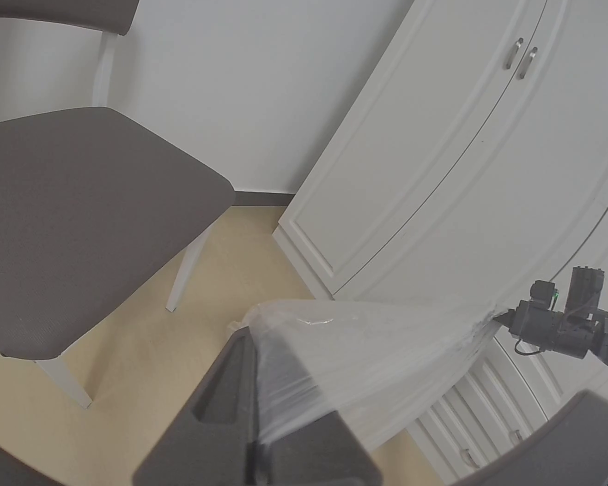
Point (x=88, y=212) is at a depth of 7.7 inches.
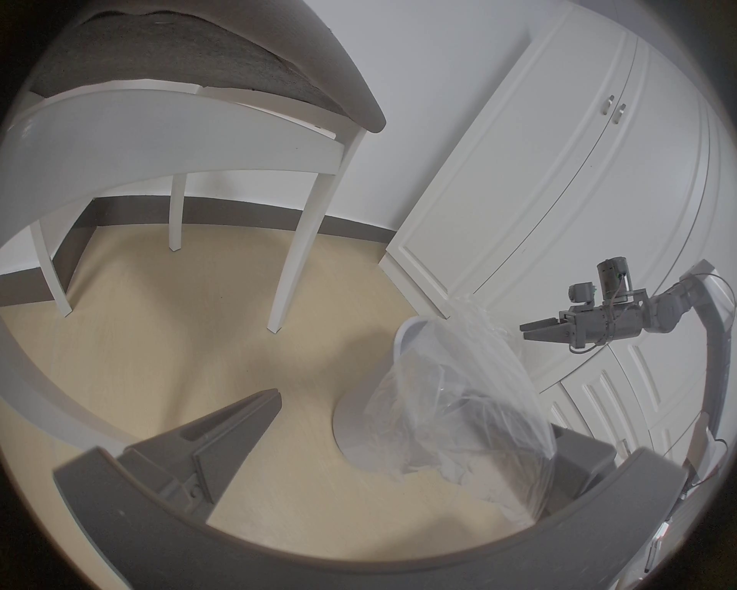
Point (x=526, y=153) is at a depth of 16.8 inches.
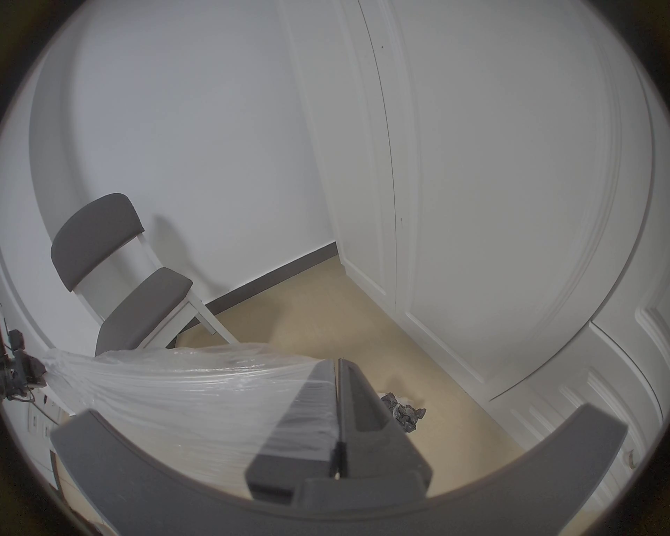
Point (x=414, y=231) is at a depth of 13.7 inches.
